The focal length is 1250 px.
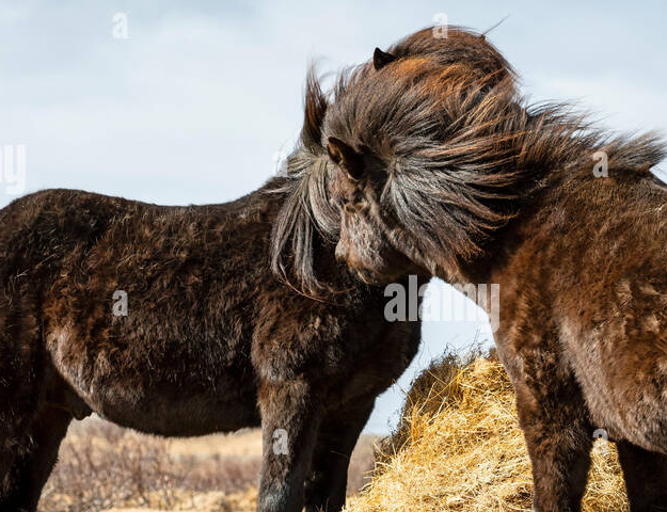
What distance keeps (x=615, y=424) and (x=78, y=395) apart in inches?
137

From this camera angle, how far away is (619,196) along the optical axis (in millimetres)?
5685

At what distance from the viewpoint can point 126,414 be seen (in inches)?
285

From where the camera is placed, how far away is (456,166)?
6.08 meters

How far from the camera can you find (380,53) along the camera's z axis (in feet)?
21.8

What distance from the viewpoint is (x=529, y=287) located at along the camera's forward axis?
5.79 metres

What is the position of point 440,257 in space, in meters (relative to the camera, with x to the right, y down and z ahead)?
(0.53, 0.01, 6.15)

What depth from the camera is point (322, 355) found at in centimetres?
686

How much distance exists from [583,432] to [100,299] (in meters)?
3.00

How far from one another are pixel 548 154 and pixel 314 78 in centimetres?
155

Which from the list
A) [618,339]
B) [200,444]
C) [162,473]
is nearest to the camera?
[618,339]

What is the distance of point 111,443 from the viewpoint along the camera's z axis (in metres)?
16.9

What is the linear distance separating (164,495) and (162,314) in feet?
26.5

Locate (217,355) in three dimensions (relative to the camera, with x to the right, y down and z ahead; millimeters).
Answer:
(-648, 559, 7048)

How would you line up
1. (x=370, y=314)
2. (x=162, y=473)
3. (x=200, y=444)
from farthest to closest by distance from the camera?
1. (x=200, y=444)
2. (x=162, y=473)
3. (x=370, y=314)

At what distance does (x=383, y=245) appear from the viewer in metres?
6.38

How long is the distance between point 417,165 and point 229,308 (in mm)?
1524

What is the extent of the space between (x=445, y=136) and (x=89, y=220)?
2462 mm

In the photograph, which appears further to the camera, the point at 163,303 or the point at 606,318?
the point at 163,303

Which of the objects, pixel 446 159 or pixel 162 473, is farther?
pixel 162 473

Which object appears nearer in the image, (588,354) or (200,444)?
(588,354)

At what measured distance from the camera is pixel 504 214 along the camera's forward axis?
5.95m

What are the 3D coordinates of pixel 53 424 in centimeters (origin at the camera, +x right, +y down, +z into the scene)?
(-172, 104, 784)
